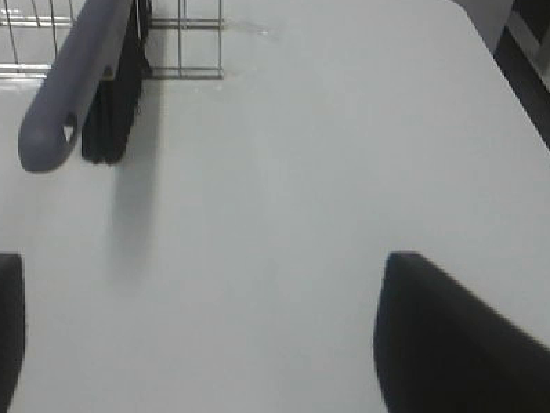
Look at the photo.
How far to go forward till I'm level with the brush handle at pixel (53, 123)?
0.248 m.
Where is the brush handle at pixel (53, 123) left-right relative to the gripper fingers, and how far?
Left: 0.075 m.
